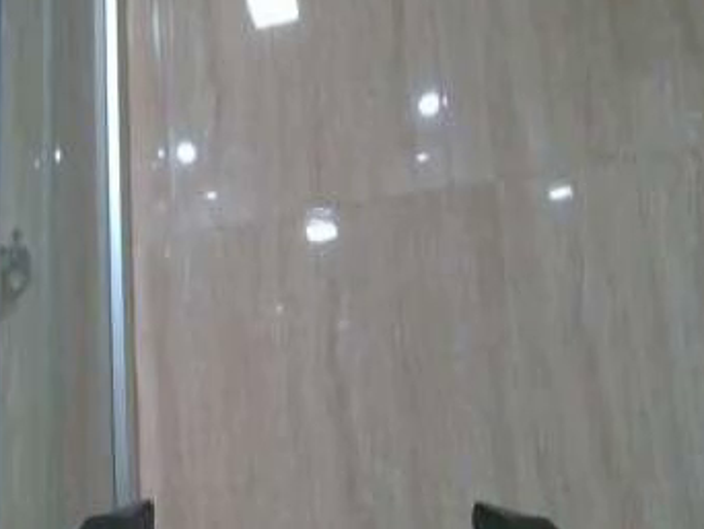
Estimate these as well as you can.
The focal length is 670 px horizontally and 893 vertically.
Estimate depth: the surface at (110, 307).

about 1.128 m

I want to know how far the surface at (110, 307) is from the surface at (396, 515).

about 0.555 m

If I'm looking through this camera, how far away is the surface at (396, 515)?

about 1.105 m

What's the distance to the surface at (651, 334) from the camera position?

about 1.120 m

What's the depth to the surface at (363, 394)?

about 1.145 m

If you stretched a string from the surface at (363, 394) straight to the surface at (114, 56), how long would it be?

about 0.650 m

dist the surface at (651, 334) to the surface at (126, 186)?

about 0.910 m

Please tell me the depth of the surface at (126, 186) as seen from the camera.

about 1.193 m

